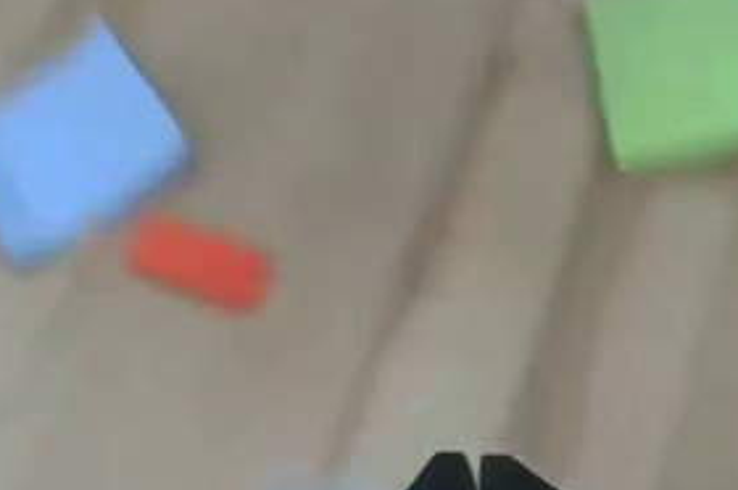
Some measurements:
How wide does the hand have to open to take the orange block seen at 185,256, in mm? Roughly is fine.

About 23 mm

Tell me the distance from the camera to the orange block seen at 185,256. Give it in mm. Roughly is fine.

About 287 mm

